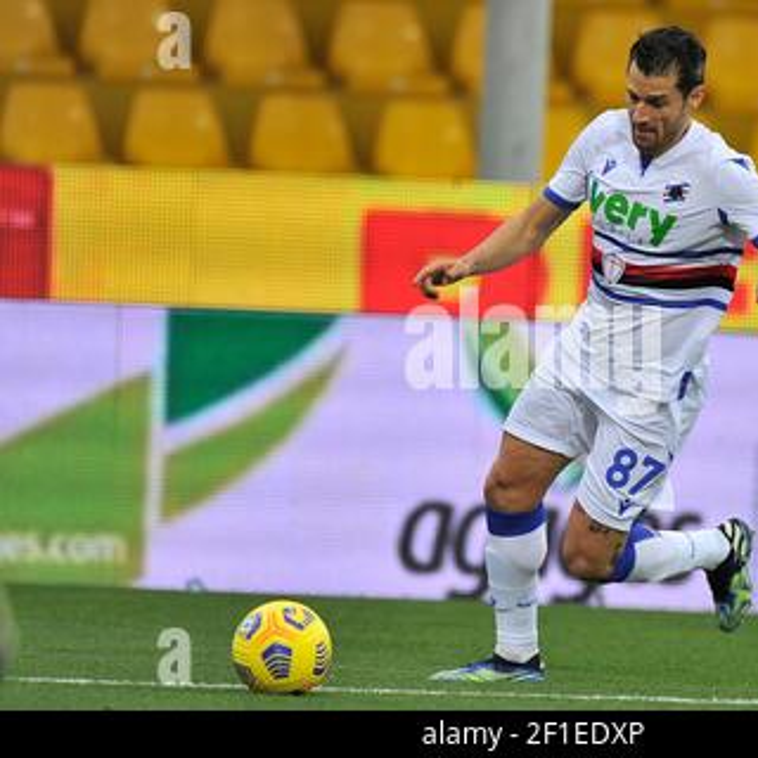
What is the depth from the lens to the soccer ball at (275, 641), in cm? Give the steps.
Edges: (230, 646), (333, 646)
Physical size parallel to the image plane ~ 30.9 cm
Apparent size = 333 - 230 = 103 px
Focal length ~ 2990 px
Distance from the camera = focal length * physical size / apparent size = 2990 * 30.9 / 103 = 897.0 cm
